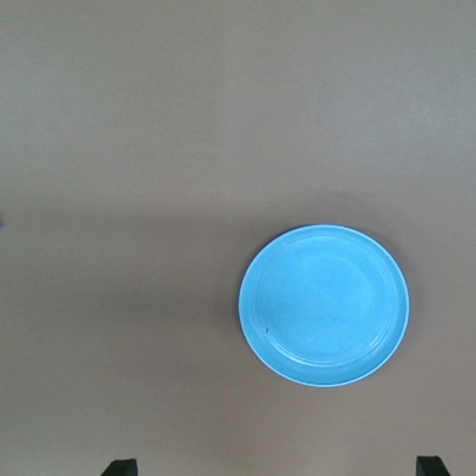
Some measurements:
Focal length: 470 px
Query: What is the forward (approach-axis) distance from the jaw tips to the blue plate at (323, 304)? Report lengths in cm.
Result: 40.6
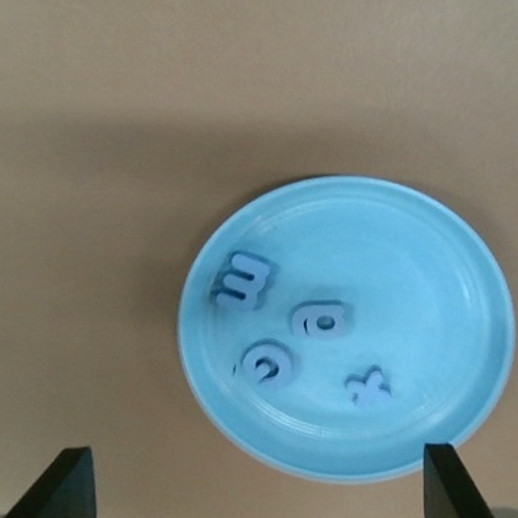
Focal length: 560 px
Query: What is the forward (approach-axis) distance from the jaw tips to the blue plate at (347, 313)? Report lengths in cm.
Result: 18.7
